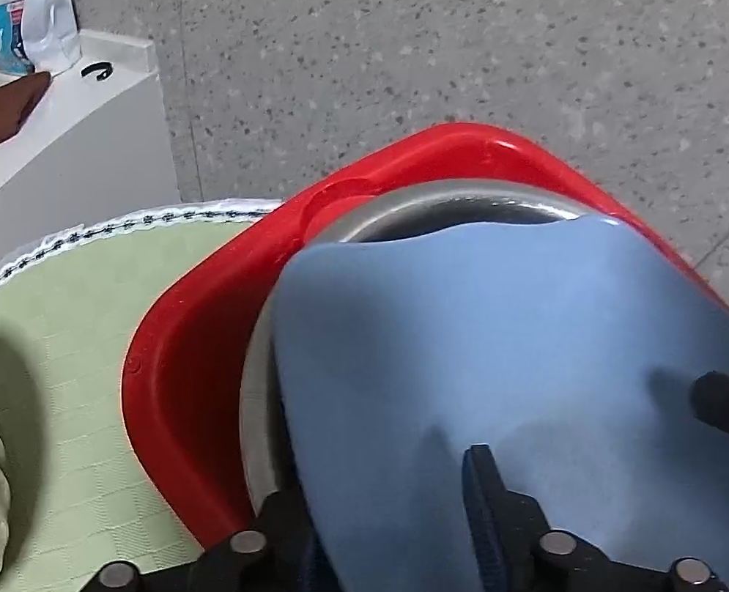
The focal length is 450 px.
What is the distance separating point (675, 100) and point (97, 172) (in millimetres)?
595

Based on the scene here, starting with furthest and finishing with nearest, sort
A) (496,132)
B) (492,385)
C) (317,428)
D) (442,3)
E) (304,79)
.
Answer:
(304,79)
(442,3)
(496,132)
(492,385)
(317,428)

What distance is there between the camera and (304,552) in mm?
74

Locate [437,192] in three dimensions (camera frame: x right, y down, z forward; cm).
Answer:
(2.5, -3.7, 15.4)

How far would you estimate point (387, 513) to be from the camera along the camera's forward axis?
0.098m

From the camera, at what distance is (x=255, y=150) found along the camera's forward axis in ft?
1.641

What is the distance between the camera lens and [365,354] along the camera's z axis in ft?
0.404

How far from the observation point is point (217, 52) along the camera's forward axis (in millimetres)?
411

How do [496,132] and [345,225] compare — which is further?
[496,132]

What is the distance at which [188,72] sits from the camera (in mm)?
447

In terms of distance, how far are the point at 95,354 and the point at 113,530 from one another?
0.292 ft

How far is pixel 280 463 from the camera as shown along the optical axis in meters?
0.105

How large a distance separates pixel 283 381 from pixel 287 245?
5.4cm

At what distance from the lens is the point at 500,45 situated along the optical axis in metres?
0.280

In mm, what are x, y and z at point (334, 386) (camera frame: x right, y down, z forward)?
(-8, 23, 115)

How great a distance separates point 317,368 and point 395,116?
31.8 centimetres

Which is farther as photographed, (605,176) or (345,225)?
(605,176)

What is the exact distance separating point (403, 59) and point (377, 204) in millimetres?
243

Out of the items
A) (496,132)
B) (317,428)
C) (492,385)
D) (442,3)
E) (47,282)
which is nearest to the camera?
(317,428)

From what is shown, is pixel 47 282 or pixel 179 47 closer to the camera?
pixel 47 282

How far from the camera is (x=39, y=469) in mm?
169

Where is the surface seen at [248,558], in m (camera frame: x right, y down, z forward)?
(-0.021, 0.045, 0.067)

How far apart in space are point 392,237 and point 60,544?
20.4 cm
